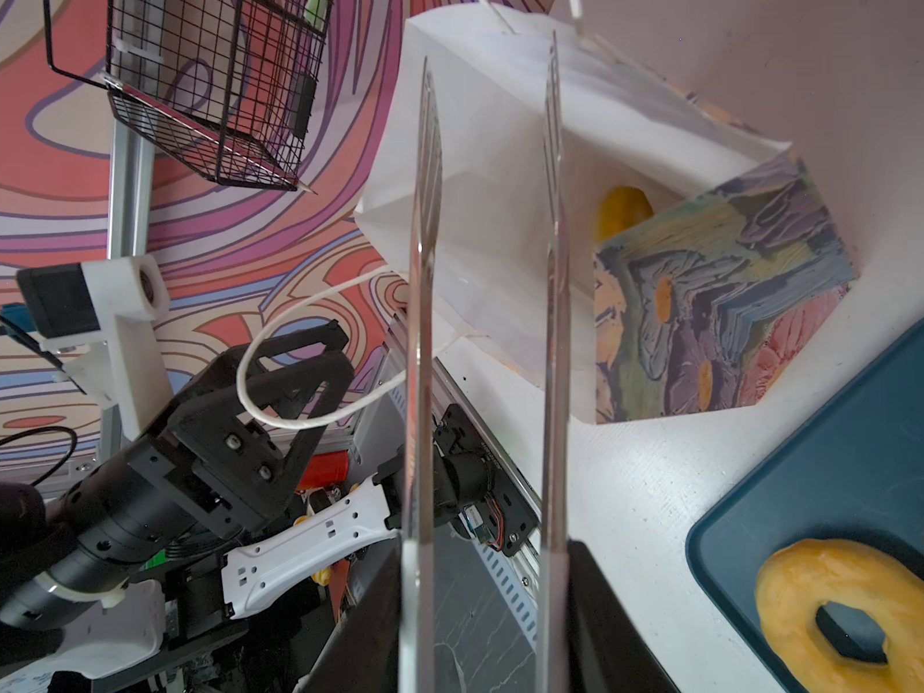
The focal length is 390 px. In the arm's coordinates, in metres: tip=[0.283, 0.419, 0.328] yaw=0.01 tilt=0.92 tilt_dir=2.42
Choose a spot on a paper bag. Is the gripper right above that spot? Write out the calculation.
Paper bag: at (687, 297)
Going straight down, the gripper lands at: (754, 444)
Error right in the image ≈ 0.017 m, ignoring height (the point only appears left of the landing spot because of the viewpoint)
Error up in the image ≈ 0.077 m
Image right, in the arm's axes = (cos(yaw), sin(yaw)) = (cos(0.01), sin(0.01)) = (1.000, 0.010)
Image up, in the arm's axes = (-sin(yaw), cos(yaw)) = (-0.010, 1.000)
Move = error right × image right + error up × image up = 0.017 × (1.000, 0.010) + 0.077 × (-0.010, 1.000) = (0.016, 0.077) m
Target = tip + move = (0.283, 0.419) + (0.016, 0.077) = (0.299, 0.496) m
Distance to move = √(0.016² + 0.077²) = 0.079 m
Lined up (within 0.02 m)? 0.079 ≥ 0.02, so no
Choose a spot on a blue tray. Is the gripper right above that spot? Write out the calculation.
Blue tray: at (902, 422)
Going straight down, the gripper lands at: (754, 444)
Error right in the image ≈ 0.083 m
Error up in the image ≈ 0.022 m
Image right, in the arm's axes = (cos(yaw), sin(yaw)) = (cos(0.01), sin(0.01)) = (1.000, 0.010)
Image up, in the arm's axes = (-sin(yaw), cos(yaw)) = (-0.010, 1.000)
Move = error right × image right + error up × image up = 0.083 × (1.000, 0.010) + 0.022 × (-0.010, 1.000) = (0.083, 0.023) m
Target = tip + move = (0.283, 0.419) + (0.083, 0.023) = (0.366, 0.442) m
Distance to move = √(0.083² + 0.023²) = 0.086 m
Lined up (within 0.02 m)? 0.086 ≥ 0.02, so no
